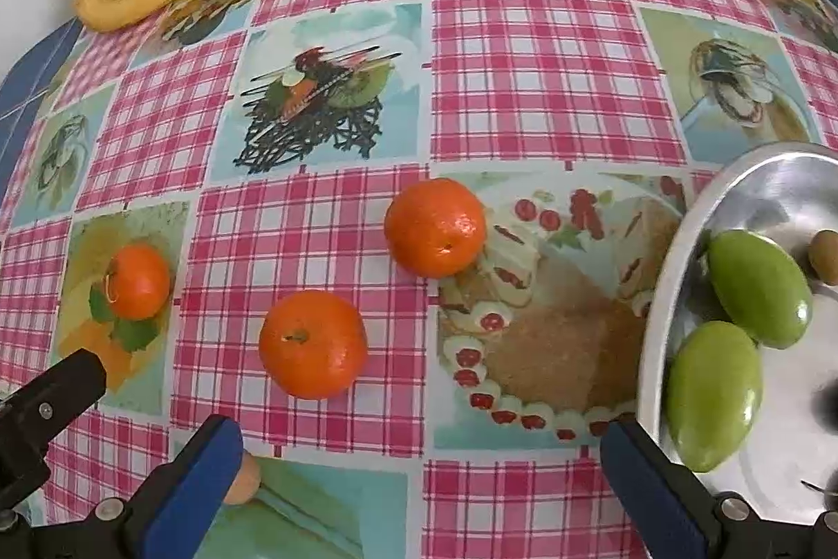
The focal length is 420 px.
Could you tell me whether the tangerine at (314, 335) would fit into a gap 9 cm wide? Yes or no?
yes

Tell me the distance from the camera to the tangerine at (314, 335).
14 cm

